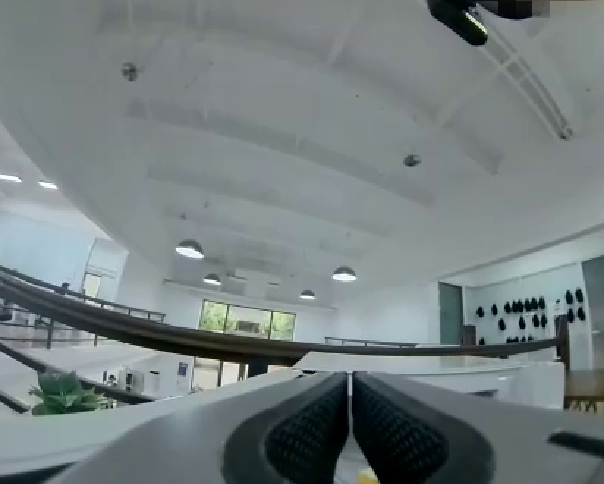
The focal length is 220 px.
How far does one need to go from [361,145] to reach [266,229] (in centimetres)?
334.4

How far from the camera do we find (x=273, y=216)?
5241 mm

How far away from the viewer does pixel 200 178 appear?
14.640 ft

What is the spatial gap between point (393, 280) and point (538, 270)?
3306mm

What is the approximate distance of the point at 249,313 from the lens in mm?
6877

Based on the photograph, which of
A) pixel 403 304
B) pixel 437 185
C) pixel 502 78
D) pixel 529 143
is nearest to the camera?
pixel 502 78

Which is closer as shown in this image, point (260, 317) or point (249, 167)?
point (249, 167)

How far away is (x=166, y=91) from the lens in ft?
9.060

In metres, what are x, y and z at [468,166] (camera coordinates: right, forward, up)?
(2.682, 2.943, 1.322)

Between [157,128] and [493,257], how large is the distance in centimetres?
590.3

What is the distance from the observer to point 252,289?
6.814 meters

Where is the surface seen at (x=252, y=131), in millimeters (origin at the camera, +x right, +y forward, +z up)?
(-803, 3352, 1728)

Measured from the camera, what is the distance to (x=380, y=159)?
3.376 metres

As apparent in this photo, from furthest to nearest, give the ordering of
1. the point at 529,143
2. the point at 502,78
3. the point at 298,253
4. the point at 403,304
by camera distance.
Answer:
the point at 298,253 → the point at 403,304 → the point at 529,143 → the point at 502,78

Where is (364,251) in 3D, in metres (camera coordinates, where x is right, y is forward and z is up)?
(1.780, 6.170, -0.266)

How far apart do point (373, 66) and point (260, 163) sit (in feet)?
8.092

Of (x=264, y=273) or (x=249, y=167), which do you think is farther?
(x=264, y=273)

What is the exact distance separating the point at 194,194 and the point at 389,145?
4086 millimetres

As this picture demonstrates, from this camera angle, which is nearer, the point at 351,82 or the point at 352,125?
the point at 351,82

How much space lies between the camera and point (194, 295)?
670.0cm

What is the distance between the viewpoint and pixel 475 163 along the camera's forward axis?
2826 millimetres

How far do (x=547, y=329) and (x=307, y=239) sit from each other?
5939 millimetres

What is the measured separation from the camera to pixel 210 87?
2694 mm
